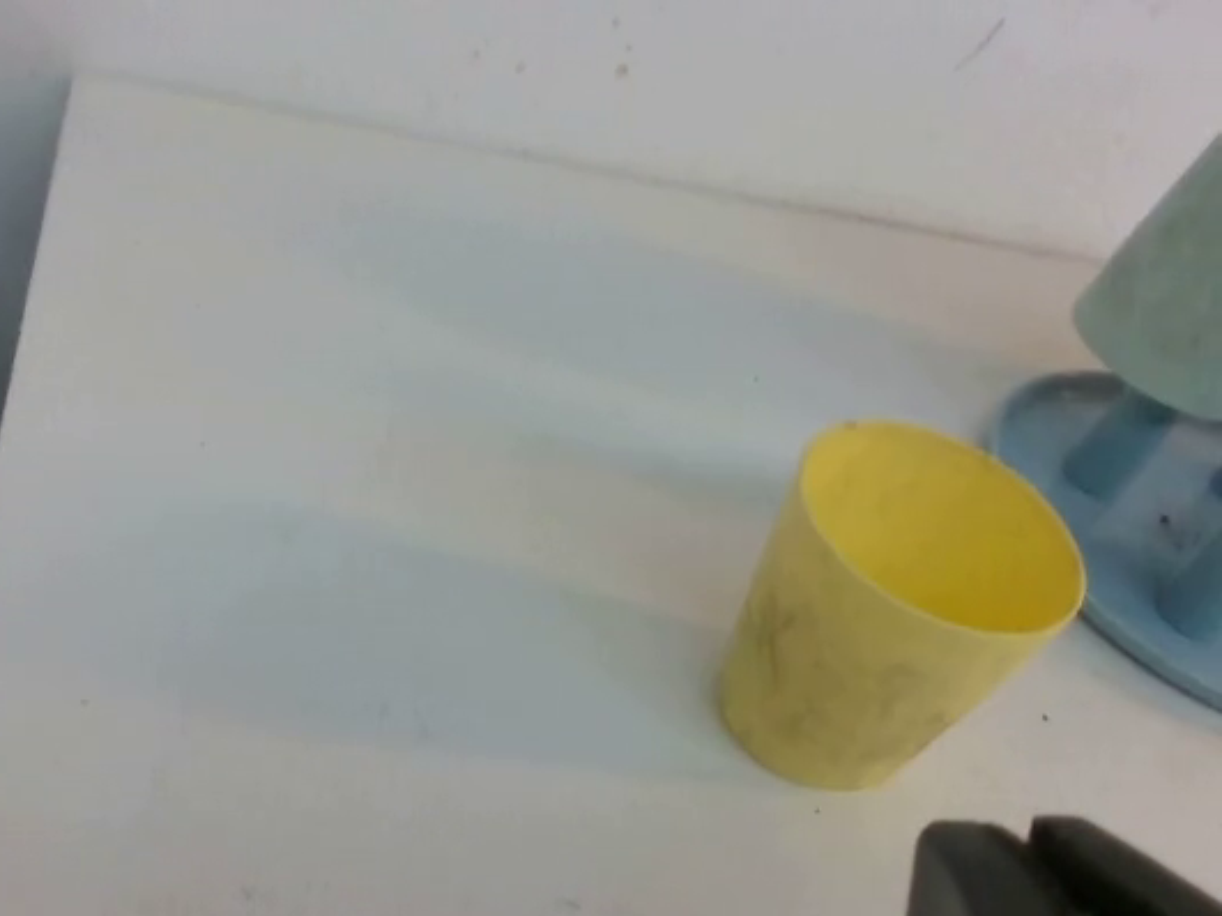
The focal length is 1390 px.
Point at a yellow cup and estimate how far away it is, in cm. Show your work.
Location: (917, 569)
Edges: (832, 789), (976, 450)
Span in pixels = √((976 - 832)² + (789 - 450)²) = 368 px
Physical span ≈ 10.2 cm
Distance from the camera = focal length × physical span / span in pixels = 1390 × 10.2 / 368 = 38.5 cm
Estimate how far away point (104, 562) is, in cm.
39.1
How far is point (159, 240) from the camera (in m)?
0.49
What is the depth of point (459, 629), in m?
0.41
